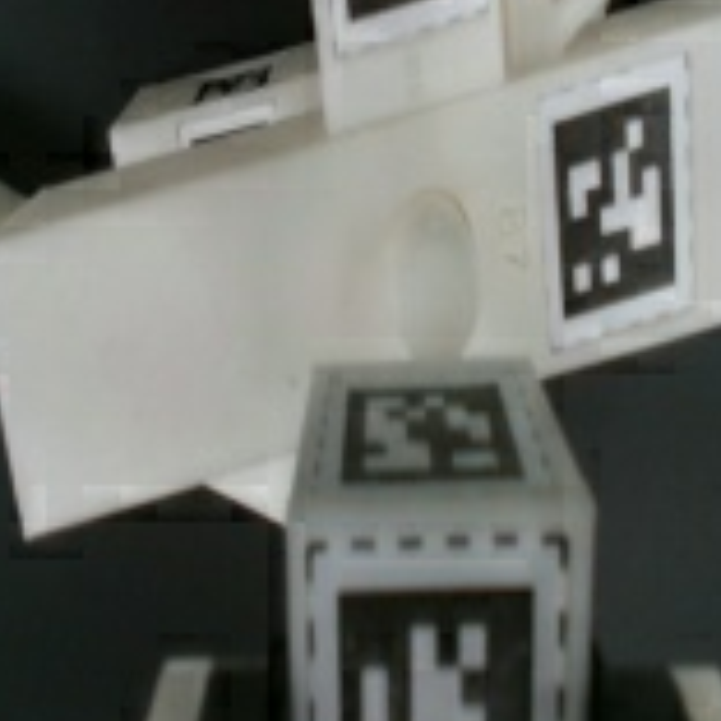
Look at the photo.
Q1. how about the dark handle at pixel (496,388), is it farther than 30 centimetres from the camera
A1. not in this picture

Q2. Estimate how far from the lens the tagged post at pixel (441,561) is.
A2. approx. 7.2 centimetres

